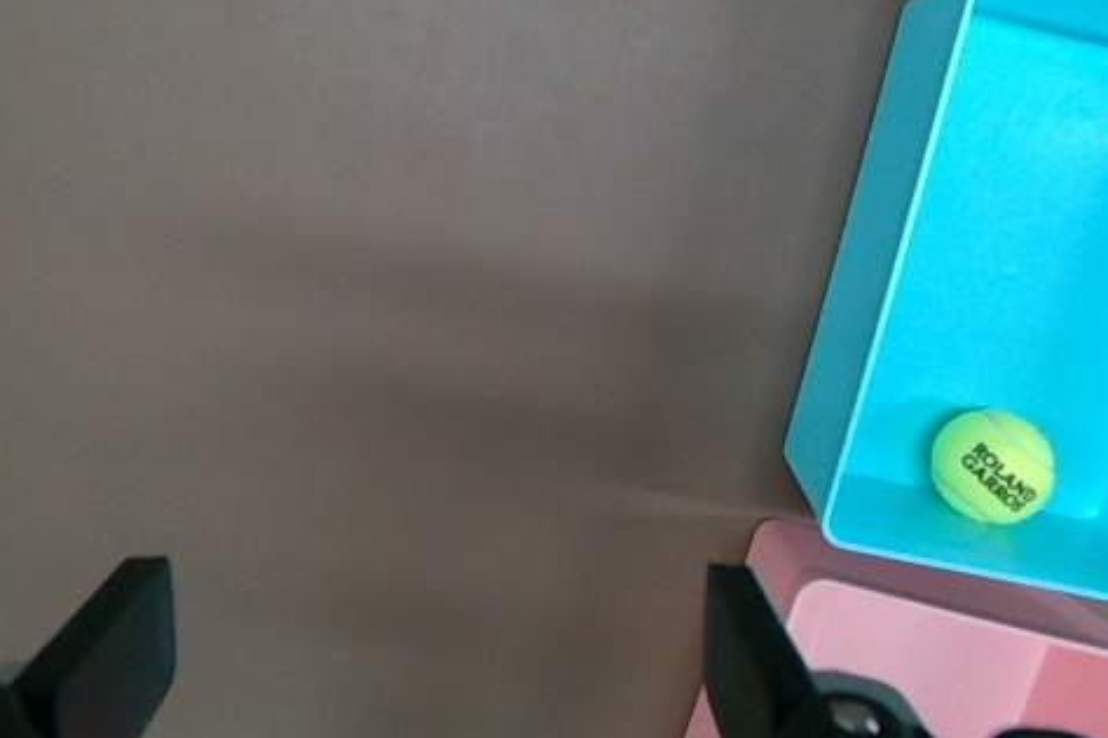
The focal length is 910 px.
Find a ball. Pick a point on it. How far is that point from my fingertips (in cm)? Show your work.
Where the fingertips would meet: pixel (447, 586), depth ≈ 16.4 cm
Ball: pixel (994, 462), depth ≈ 54.1 cm
Ahead = object depth - fingertip depth = 54.1 - 16.4 = 37.7 cm
Right of the fingertips ≈ 30.4 cm
Down from the fingertips ≈ 6.4 cm
Distance = √(ahead² + right² + down²) = √(37.7² + 30.4² + 6.4²) = 48.9 cm
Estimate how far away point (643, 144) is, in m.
0.557
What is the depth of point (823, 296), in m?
0.574
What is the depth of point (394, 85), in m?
0.549
